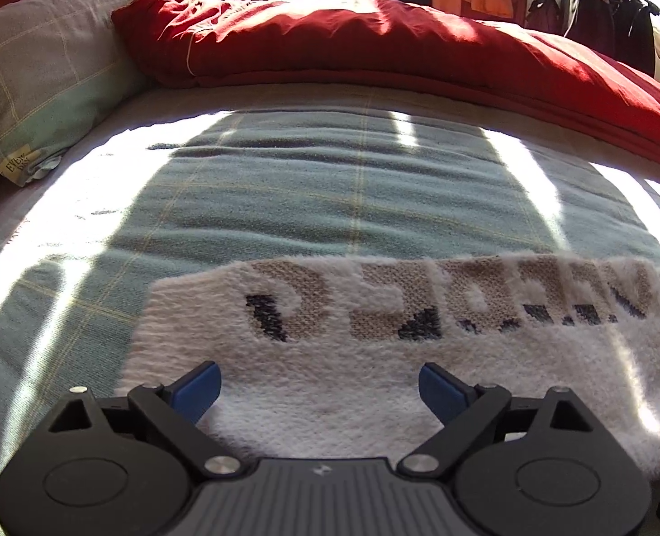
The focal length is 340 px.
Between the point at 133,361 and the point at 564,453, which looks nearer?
the point at 564,453

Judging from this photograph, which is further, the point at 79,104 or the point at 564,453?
the point at 79,104

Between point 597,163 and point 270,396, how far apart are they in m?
0.538

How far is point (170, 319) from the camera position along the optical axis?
18.4cm

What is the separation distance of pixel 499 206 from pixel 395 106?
0.239 m

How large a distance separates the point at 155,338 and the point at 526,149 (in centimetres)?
45.8

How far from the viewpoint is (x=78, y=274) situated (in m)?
0.220

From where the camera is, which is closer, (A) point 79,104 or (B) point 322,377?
(B) point 322,377

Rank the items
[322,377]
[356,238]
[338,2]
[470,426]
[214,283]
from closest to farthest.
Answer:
[470,426] < [322,377] < [214,283] < [356,238] < [338,2]

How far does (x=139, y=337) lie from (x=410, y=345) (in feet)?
0.528

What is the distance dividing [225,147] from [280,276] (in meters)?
0.228

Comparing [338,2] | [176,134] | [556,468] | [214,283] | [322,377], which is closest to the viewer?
[556,468]

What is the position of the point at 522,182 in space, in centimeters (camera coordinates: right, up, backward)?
(20.7, 9.5, -31.2)

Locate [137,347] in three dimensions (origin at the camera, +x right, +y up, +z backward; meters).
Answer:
(-0.116, -0.047, -0.176)

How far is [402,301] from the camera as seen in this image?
0.192m

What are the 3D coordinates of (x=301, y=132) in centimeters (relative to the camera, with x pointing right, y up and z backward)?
(-3.2, 15.6, -36.5)

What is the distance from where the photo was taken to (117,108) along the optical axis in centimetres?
53.7

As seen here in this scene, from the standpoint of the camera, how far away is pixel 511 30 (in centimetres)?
55.0

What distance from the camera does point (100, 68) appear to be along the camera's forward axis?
452mm

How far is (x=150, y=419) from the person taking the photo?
0.071 m

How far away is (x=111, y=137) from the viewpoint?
43.2 cm

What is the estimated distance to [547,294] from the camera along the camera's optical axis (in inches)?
7.69

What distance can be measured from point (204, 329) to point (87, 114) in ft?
1.858
